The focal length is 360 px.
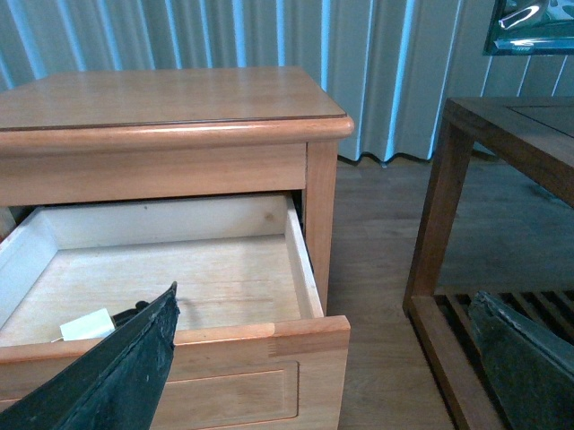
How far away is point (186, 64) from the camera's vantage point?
4.252ft

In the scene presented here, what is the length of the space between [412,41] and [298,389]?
1452 millimetres

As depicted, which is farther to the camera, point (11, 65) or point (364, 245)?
point (11, 65)

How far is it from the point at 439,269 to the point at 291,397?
21.53 inches

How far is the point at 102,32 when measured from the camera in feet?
3.83

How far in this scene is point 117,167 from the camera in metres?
0.40

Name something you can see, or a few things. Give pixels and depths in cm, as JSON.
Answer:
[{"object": "dark table", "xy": [511, 125], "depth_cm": 44.5}, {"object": "charger", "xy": [86, 324], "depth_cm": 36.7}, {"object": "drawer", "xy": [179, 269], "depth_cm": 47.4}]

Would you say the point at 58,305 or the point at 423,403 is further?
the point at 423,403

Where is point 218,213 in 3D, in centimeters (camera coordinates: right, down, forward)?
(-9.7, -0.8, 50.3)

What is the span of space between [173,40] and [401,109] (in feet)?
3.10

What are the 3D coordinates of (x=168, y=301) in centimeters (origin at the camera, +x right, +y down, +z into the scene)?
(-3.1, 2.1, 9.2)

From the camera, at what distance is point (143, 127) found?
37.7 cm

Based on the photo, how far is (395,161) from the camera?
5.155 ft

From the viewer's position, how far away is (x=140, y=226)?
1.637 feet

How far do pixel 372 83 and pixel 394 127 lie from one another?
0.23 m

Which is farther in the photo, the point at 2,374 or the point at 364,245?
the point at 364,245

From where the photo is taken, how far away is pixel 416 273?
0.74 meters

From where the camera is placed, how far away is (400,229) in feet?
3.61
